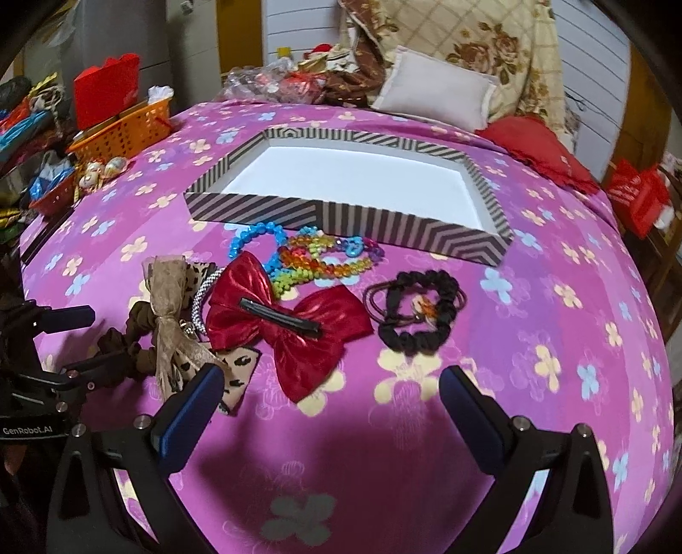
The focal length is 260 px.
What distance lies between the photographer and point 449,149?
32.5 cm

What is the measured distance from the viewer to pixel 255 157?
13.84 inches

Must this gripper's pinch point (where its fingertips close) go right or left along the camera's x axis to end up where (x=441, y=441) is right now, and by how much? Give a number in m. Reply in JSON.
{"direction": "right", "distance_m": 0.064}

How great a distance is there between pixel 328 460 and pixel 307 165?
0.341 metres

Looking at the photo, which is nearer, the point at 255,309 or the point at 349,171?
the point at 255,309

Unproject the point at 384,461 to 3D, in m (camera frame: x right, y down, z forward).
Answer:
(0.030, 0.093, 0.119)

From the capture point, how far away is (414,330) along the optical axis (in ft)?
0.564

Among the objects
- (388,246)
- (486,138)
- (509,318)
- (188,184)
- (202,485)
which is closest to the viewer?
(202,485)

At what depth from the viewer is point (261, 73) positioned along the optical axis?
78.6cm

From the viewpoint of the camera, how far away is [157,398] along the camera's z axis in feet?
0.441

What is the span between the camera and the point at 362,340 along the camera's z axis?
0.549 ft

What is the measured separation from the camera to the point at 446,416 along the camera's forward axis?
0.133m

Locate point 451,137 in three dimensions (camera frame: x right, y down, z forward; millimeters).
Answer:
(272, -343, 459)

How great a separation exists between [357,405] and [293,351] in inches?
1.92

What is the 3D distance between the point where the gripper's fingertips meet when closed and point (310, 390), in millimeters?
27

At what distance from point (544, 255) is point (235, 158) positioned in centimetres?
41.5

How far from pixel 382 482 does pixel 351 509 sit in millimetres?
23

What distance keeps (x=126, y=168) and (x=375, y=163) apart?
51.1 centimetres

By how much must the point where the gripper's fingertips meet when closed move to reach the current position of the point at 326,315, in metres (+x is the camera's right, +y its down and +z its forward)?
(-0.003, -0.021, 0.036)

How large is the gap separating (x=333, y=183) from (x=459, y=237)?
0.167 m

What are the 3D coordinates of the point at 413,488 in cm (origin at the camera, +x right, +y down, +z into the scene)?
(4.6, 10.7, 10.7)

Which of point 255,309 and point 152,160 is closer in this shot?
point 255,309

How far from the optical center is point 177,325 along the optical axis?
5.29 inches

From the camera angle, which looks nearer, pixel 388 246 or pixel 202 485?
pixel 202 485

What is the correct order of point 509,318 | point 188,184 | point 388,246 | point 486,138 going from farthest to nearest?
point 486,138, point 188,184, point 388,246, point 509,318

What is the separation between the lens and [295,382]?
0.461ft

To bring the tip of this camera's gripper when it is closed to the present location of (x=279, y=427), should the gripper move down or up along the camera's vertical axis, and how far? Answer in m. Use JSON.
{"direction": "down", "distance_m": 0.040}
